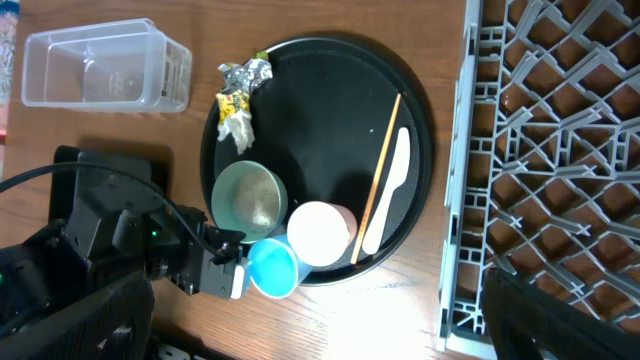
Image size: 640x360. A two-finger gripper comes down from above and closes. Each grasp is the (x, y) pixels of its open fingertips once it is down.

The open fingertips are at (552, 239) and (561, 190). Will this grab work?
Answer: No

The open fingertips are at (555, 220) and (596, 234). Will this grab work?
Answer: No

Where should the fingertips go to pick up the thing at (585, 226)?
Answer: [[570, 244], [580, 210]]

